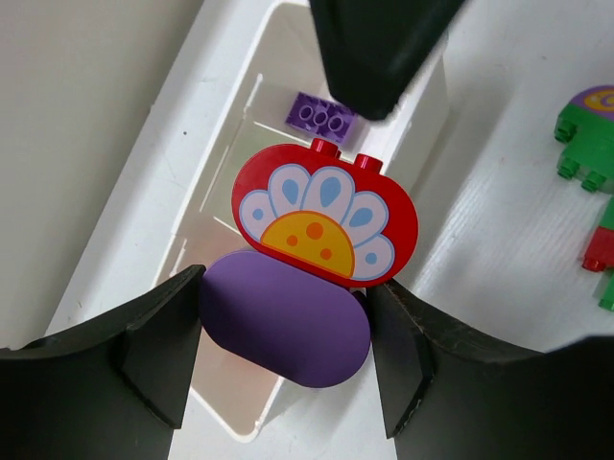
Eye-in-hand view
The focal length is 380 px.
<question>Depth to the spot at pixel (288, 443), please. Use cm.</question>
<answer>33.4</answer>
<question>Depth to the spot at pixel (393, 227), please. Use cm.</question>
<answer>11.9</answer>
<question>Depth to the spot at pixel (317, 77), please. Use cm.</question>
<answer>34.5</answer>
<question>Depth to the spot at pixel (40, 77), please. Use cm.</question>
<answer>39.8</answer>
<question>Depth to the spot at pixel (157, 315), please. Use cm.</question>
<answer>9.9</answer>
